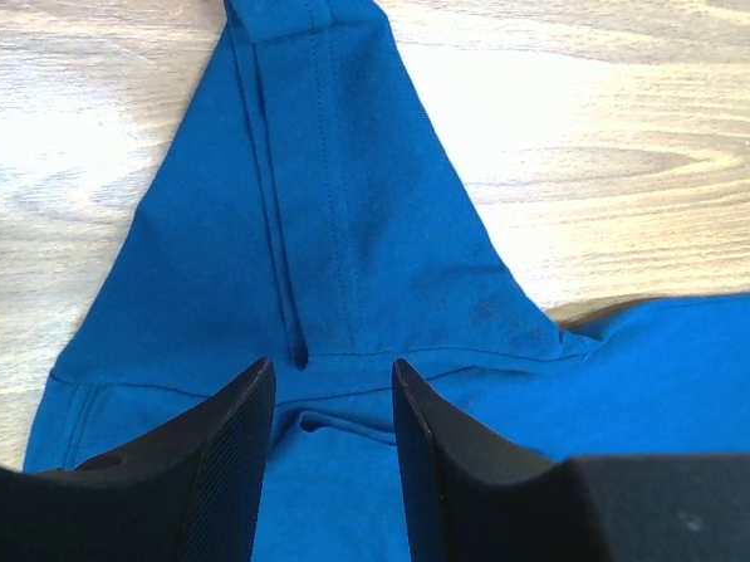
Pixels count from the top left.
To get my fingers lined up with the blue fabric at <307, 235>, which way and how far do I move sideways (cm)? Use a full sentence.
For the fingers to line up with the blue fabric at <307, 235>, the hand should shift 1.0 cm left.
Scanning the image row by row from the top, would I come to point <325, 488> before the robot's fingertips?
No.
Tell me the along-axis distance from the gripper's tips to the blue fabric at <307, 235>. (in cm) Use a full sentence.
Measured along the approach axis, the fingertips are short of the blue fabric at <307, 235> by 5.3 cm.
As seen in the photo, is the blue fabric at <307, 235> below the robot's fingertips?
No.
